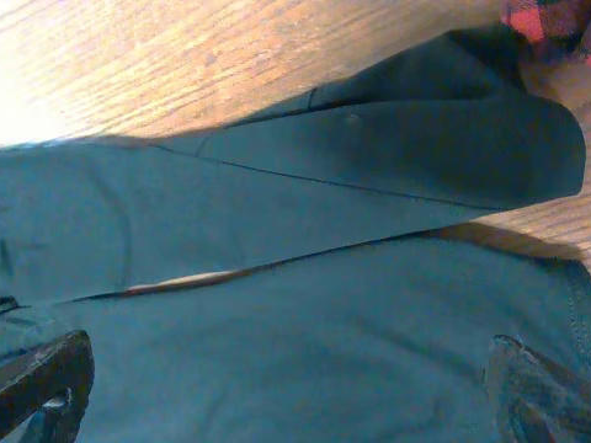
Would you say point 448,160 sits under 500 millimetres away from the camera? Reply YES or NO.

YES

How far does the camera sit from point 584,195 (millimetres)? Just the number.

179

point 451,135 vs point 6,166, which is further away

point 6,166

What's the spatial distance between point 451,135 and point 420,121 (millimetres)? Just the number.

16

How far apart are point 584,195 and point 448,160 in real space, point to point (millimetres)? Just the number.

60

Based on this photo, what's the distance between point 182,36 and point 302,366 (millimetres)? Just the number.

218

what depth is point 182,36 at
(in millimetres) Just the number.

258

